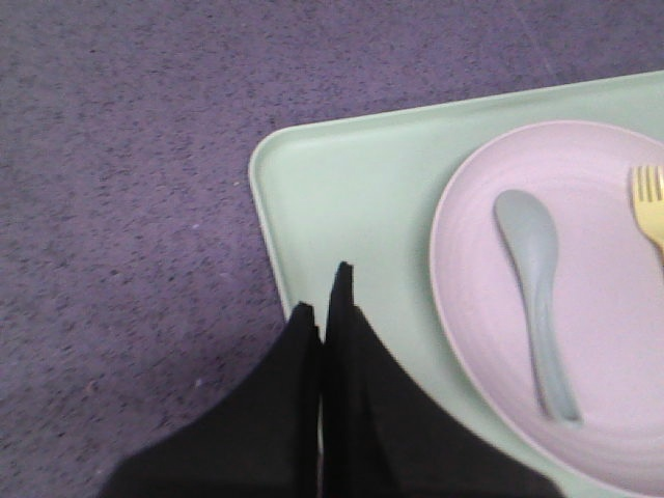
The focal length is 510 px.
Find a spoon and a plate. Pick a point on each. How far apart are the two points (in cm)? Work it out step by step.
Spoon: at (526, 225), depth ≈ 31.0 cm
Plate: at (573, 165), depth ≈ 35.3 cm
Difference across the image ≈ 6.3 cm
Depth difference = 35.3 - 31.0 = 4.3 cm
Distance = √(difference across the image² + depth difference²) = √(6.3² + 4.3²) = 7.6 cm
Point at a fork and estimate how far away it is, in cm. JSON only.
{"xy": [646, 176], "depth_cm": 35.1}
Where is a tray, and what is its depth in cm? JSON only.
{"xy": [347, 189], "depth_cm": 32.5}
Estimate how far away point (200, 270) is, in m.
0.294
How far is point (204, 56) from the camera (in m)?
0.358
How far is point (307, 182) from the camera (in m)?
0.323
